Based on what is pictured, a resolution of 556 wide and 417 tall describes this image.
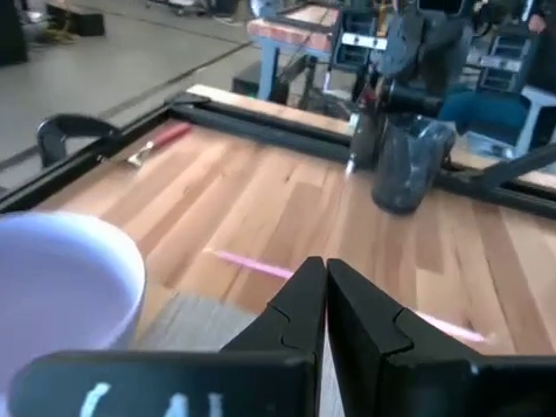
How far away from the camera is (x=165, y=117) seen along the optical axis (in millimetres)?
680

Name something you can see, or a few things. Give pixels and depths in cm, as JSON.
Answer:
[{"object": "straw", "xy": [254, 264], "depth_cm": 41.7}, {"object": "bowl", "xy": [26, 279], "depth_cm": 29.9}]

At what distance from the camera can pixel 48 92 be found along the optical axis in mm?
3066

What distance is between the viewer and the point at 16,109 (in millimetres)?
2767

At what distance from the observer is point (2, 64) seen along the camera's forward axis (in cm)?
328.6

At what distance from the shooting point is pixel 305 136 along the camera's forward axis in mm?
701

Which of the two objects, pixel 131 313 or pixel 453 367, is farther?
pixel 131 313

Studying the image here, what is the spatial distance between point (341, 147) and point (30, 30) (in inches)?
189.57

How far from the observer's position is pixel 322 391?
301mm

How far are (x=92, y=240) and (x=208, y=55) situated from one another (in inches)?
184.88

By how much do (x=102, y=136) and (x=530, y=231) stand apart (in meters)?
0.653

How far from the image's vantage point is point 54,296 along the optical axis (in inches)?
12.00

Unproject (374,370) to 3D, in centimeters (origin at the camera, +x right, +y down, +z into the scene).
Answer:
(1.7, 2.8, 6.5)

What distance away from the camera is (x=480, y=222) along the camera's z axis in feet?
1.840

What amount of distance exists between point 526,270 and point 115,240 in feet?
1.607

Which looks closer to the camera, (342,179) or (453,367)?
(453,367)

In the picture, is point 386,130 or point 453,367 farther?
point 386,130

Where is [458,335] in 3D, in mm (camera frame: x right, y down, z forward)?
(183, 129, 371)
